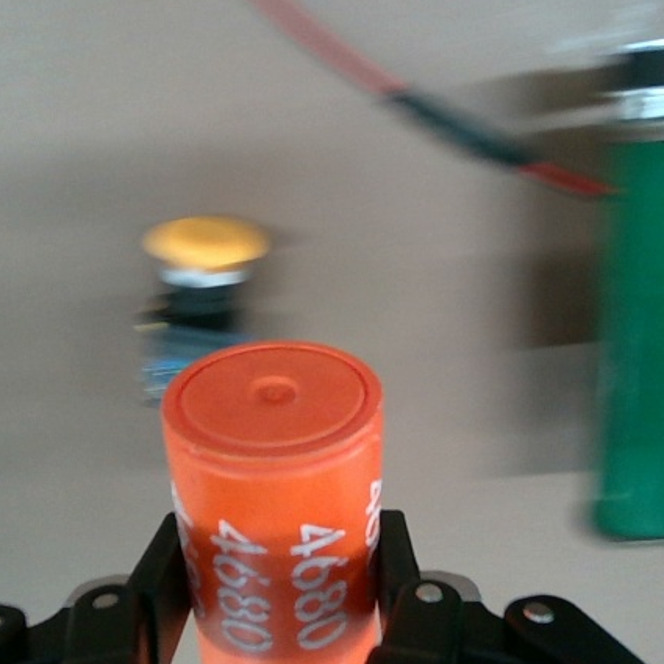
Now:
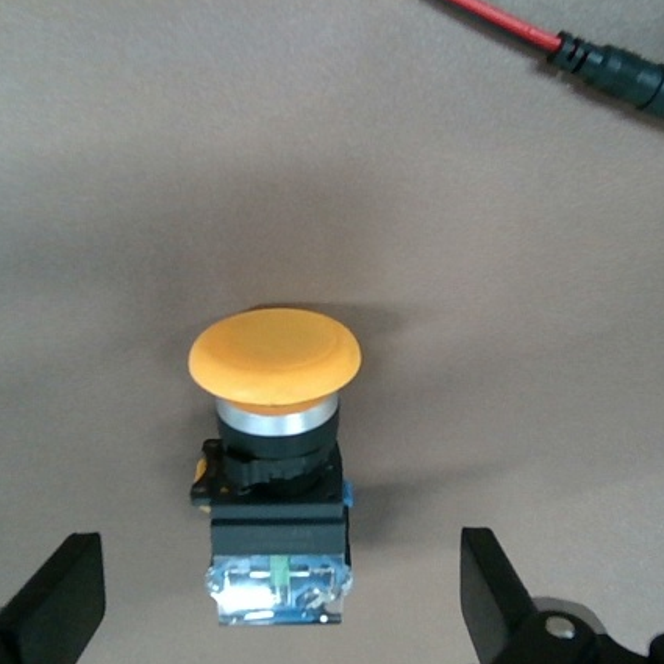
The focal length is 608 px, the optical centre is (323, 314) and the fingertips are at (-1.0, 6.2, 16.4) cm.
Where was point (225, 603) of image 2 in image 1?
[150, 385]
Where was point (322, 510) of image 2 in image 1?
[222, 337]
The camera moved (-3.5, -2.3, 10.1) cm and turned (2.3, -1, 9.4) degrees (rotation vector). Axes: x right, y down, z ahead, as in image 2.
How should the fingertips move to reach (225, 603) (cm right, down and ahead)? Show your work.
In image 1: (150, 385)
Lens distortion: small
Without the rotation = (150, 385) rotated by (-2.3, 1, -9.4) degrees = (176, 436)
Disparity in y = 436 - 603 = -167 px
Pixels from centre = 436 - 314 = 122 px
Depth = (focal length × move down - pixels from centre × move ahead) / disparity = (608 × (-2.3) - 122 × 10.1) / (-167) = (-1398.4 - 1232.2) / (-167) = -2630.6 / (-167) = 15.8 cm
Right of the camera = (x - centre x) × depth / focal length = (225 - 323) × 15.8 / 608 = -2.5 cm
Down from the camera = (y - centre y) × depth / focal length = (603 - 314) × 15.8 / 608 = 7.5 cm
Offset = (right, down, depth) - fingertips = (-2.5, 7.5, 15.8) - (-1.0, 6.2, 16.4) = (-1.5, 1.3, -0.6) cm
If I closed now, would that point be between the fingertips? maybe
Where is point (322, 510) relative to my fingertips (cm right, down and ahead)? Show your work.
In image 1: (222, 337)
Lens distortion: small
Without the rotation = (222, 337) rotated by (-2.3, 1, -9.4) degrees = (240, 377)
Disparity in y = 377 - 510 = -133 px
Pixels from centre = 377 - 314 = 63 px
Depth = (focal length × move down - pixels from centre × move ahead) / disparity = (608 × (-2.3) - 63 × 10.1) / (-133) = (-1398.4 - 636.3) / (-133) = -2034.7 / (-133) = 15.3 cm
Right of the camera = (x - centre x) × depth / focal length = (322 - 323) × 15.3 / 608 = 0.0 cm
Down from the camera = (y - centre y) × depth / focal length = (510 - 314) × 15.3 / 608 = 4.9 cm
Offset = (right, down, depth) - fingertips = (0.0, 4.9, 15.3) - (-1.0, 6.2, 16.4) = (1.0, -1.3, -1.1) cm
If I closed now, would that point be between the fingertips? maybe
